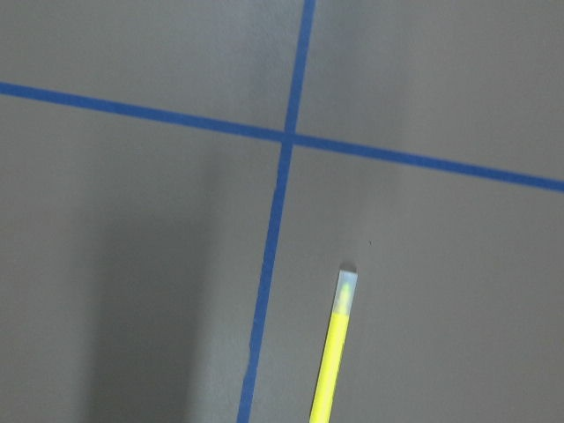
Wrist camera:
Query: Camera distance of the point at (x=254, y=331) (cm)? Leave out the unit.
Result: 34.7
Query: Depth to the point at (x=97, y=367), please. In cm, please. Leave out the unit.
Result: 33.7
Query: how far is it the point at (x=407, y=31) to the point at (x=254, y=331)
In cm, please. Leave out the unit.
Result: 29.9
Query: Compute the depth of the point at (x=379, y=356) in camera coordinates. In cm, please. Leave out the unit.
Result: 35.4
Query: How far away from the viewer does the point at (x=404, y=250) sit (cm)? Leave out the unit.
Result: 35.9
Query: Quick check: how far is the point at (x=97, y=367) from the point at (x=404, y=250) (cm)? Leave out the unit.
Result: 27.9
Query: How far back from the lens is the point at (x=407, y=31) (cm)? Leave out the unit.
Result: 36.6
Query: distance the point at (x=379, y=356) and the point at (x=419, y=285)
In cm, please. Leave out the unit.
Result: 7.1
